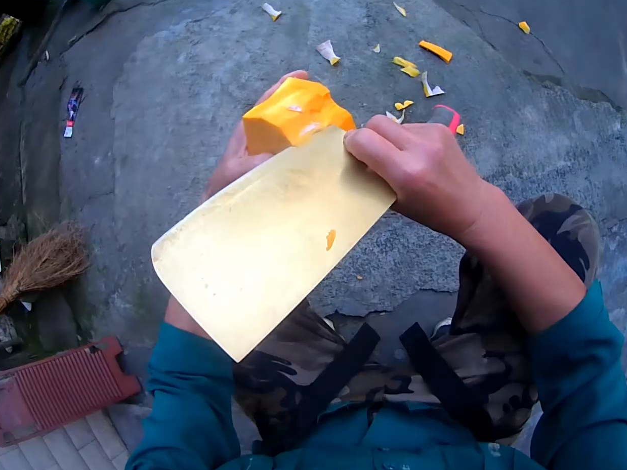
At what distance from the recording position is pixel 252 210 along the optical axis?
7.19 inches

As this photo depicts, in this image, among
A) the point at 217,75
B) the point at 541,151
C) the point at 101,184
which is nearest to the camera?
the point at 541,151

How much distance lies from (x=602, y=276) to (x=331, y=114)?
0.67 meters

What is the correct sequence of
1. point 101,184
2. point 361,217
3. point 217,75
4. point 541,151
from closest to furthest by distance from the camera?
1. point 361,217
2. point 541,151
3. point 217,75
4. point 101,184

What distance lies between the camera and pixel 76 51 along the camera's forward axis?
0.84 metres

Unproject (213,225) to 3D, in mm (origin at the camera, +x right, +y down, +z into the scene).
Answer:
(-57, -5, 172)

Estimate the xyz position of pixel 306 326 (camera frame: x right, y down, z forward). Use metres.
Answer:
(-0.008, 0.110, 0.364)

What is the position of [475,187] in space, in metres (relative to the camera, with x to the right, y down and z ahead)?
(0.125, -0.035, 0.214)

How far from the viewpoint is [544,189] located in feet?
1.61

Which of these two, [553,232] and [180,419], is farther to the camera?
[553,232]

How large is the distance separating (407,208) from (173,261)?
15.8 cm

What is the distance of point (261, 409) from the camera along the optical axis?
0.34m

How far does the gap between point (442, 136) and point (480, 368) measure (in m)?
0.24

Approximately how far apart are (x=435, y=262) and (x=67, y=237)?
3.248ft

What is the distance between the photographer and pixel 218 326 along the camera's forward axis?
14.2 cm

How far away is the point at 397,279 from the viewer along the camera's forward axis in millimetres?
586

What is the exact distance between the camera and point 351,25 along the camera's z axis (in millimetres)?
568

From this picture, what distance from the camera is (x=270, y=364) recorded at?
34.1 centimetres

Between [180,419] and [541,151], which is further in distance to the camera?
[541,151]

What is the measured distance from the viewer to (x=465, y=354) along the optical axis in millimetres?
291

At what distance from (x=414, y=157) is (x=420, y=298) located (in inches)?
17.59

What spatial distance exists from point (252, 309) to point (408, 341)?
27.8cm

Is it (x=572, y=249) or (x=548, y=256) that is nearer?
(x=548, y=256)
